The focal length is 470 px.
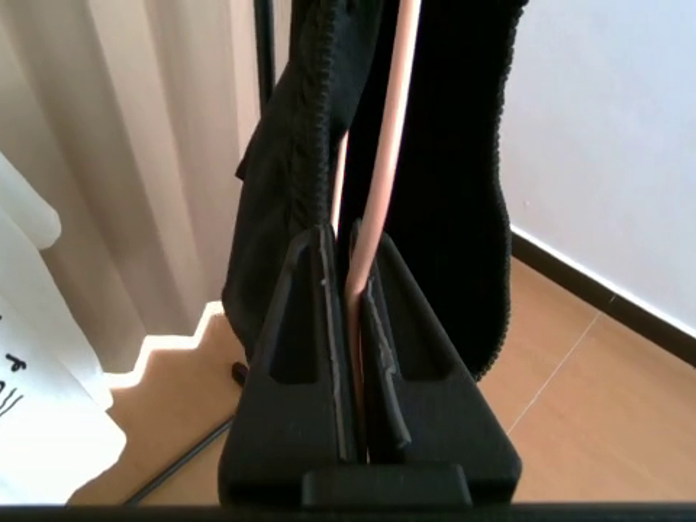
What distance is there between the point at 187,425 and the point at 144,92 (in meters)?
0.802

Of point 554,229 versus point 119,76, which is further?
point 554,229

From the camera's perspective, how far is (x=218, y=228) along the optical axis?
3.901ft

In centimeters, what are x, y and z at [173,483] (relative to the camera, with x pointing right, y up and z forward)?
(-40.4, -51.7, 104.6)

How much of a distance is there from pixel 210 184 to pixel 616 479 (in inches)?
47.00

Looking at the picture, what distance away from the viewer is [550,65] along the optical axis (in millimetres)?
1169

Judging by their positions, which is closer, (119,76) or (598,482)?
(119,76)

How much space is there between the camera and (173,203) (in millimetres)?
1033

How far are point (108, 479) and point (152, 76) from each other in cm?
90.2

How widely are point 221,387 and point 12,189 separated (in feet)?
2.774

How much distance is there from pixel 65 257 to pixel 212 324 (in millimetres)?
558

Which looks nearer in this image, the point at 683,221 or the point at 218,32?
the point at 218,32

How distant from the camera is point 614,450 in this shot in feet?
3.995

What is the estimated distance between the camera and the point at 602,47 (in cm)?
107.9

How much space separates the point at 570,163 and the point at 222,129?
0.887 m

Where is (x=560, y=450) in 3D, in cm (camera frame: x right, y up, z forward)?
(52.4, -47.1, 120.5)

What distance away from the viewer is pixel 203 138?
39.15 inches

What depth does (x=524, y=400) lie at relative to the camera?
1.294 metres

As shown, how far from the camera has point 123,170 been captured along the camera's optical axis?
89.4 cm

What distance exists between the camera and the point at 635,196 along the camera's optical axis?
3.970 feet

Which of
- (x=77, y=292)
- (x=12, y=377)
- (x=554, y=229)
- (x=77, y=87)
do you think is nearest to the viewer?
(x=12, y=377)

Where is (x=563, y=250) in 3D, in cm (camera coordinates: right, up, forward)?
(62.4, 3.1, 142.4)

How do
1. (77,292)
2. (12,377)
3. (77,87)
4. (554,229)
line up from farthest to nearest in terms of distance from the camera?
(554,229) > (77,292) > (77,87) > (12,377)
